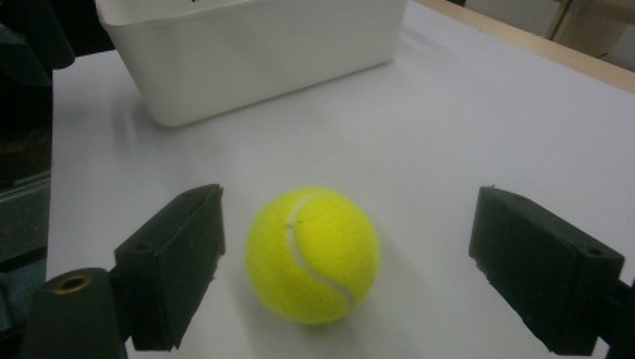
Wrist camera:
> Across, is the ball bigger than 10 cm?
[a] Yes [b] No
[b]
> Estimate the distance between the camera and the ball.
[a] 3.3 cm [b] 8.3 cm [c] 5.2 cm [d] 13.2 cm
[d]
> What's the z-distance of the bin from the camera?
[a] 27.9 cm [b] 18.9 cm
[a]
